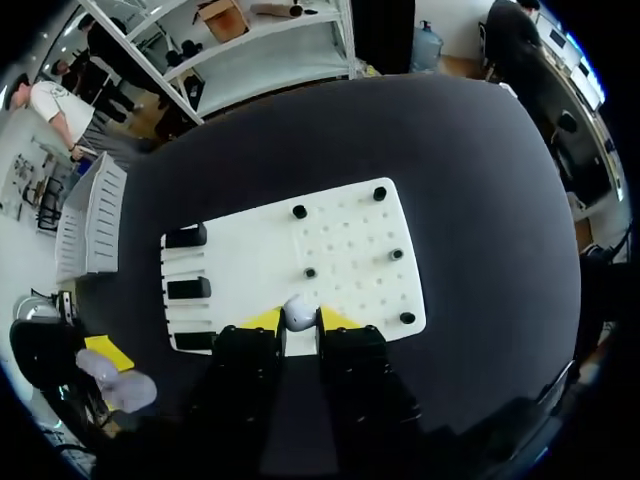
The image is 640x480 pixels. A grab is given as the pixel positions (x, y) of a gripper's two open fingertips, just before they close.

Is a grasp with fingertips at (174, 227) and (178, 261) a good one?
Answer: Yes

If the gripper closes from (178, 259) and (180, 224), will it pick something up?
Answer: Yes

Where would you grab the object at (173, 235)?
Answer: [[189, 222], [191, 257]]

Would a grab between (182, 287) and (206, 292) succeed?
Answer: No

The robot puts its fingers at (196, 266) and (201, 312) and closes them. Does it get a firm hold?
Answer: Yes

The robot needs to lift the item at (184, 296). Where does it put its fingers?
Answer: [[192, 271], [196, 308]]

